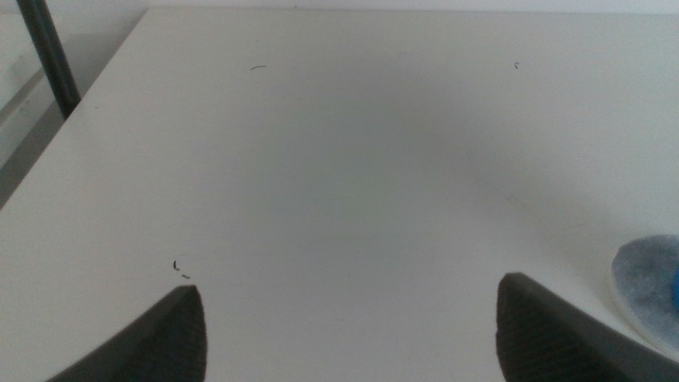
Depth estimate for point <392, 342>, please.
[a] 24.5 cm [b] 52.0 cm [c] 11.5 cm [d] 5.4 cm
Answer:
[a] 24.5 cm
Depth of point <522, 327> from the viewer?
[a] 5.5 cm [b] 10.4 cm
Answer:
[b] 10.4 cm
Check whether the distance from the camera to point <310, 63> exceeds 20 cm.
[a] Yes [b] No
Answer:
[a] Yes
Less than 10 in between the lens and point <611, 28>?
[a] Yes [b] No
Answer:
[b] No
